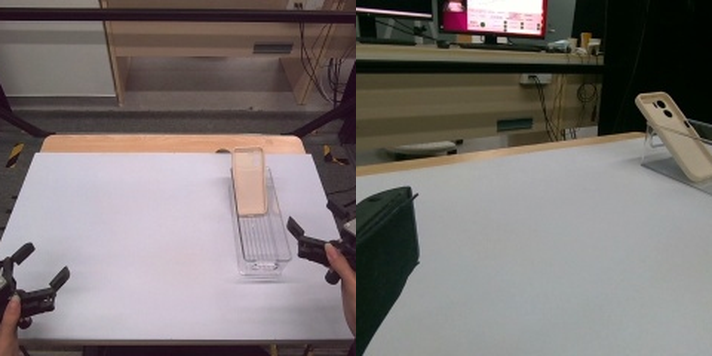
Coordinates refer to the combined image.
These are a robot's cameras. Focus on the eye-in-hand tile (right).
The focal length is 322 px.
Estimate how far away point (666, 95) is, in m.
0.553
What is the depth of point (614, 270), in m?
0.278
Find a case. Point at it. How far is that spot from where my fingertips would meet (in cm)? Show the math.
Where the fingertips would meet: at (565, 196), depth ≈ 11.2 cm
Case: at (677, 135), depth ≈ 48.5 cm
Ahead = object depth - fingertip depth = 48.5 - 11.2 = 37.3 cm
Right of the fingertips ≈ 20.5 cm
Down from the fingertips ≈ -6.9 cm
Straight-line distance = sqrt(ahead^2 + right^2 + down^2) = sqrt(37.3^2 + 20.5^2 + (-6.9)^2) = 43.1 cm
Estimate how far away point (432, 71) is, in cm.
110.4
